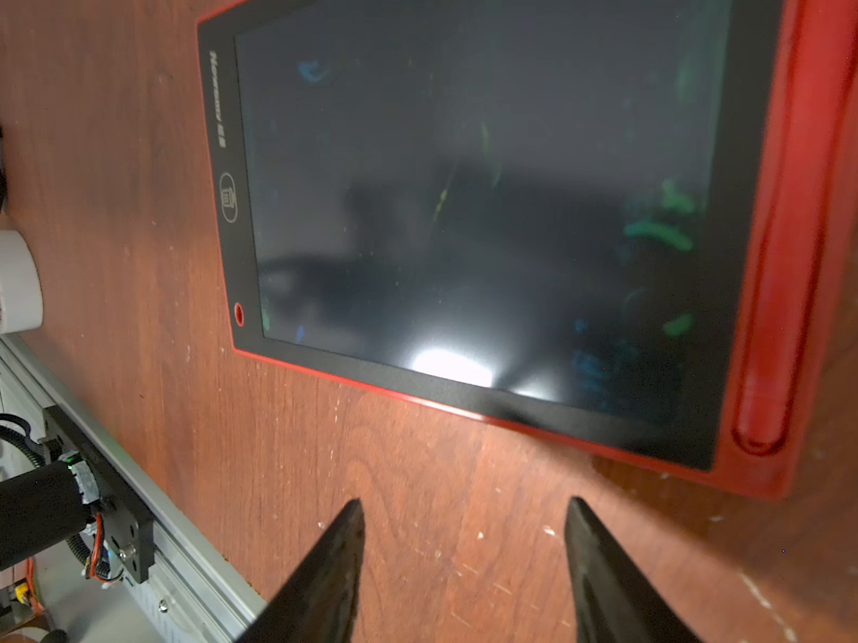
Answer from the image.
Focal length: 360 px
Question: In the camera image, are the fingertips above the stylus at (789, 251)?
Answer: no

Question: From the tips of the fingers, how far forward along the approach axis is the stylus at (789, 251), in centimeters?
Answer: 1.1 centimeters

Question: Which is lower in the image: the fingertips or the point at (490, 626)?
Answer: the point at (490, 626)

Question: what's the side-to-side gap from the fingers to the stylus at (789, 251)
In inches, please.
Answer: right 2.6 inches

